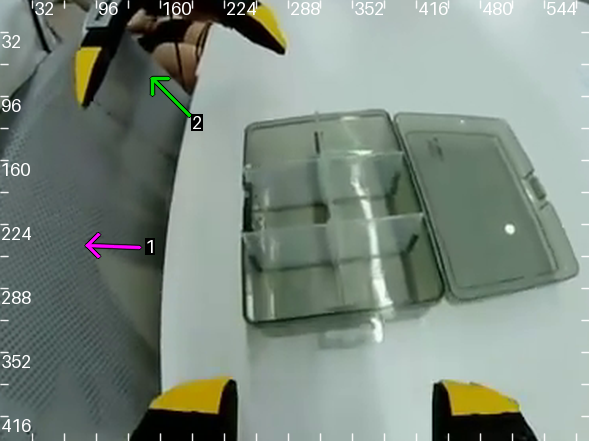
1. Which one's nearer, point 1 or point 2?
Point 1
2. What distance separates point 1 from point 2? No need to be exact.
206 millimeters
